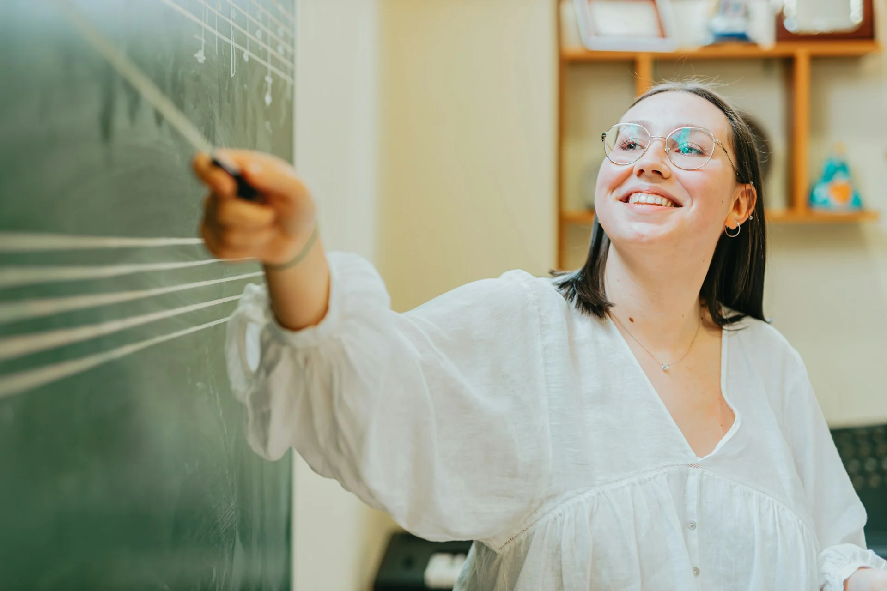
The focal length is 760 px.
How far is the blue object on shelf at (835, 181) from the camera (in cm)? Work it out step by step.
Opposite edges: (836, 143), (836, 211)
Actual span: about 25.7 cm
Span in pixels = 211 - 143 = 68 px
Distance from the camera = focal length * actual span / span in pixels = 760 * 25.7 / 68 = 287.2 cm
